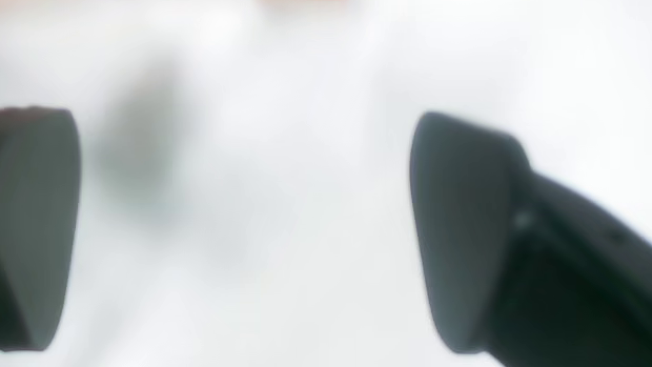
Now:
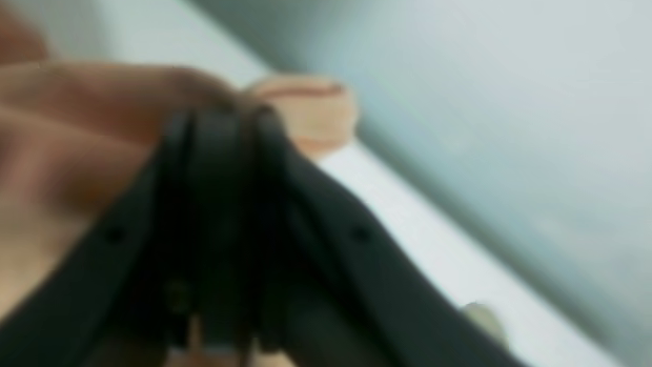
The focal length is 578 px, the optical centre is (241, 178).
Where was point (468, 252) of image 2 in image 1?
out of view
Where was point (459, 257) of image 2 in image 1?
out of view
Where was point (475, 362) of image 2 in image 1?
on the gripper
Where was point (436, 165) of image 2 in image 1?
out of view
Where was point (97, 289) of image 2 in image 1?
on the gripper
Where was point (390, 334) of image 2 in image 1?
on the gripper
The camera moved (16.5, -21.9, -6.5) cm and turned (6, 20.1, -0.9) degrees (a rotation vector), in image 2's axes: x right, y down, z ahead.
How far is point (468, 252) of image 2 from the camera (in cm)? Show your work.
In image 1: out of view, so can't triangulate
Depth: about 54.3 cm
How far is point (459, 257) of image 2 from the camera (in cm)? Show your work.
In image 1: out of view, so can't triangulate
Depth: about 53.7 cm
